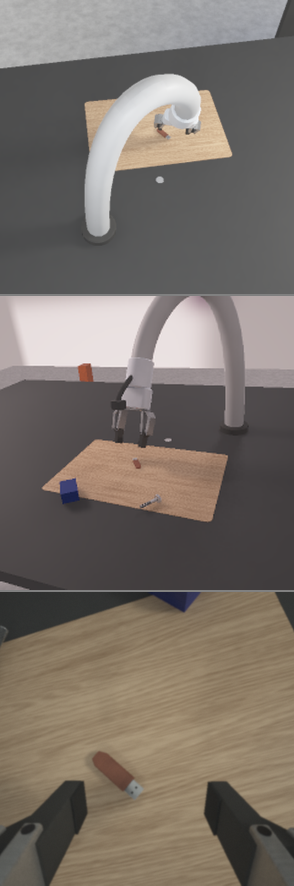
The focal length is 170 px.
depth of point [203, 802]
14.3 centimetres

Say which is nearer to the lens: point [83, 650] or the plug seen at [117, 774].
the plug seen at [117, 774]

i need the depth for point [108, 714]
16.3 centimetres

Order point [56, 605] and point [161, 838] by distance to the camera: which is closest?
point [161, 838]

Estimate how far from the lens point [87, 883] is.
14.0 centimetres

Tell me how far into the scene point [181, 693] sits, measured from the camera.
16.0 centimetres

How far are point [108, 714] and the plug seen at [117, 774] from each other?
5.8 centimetres

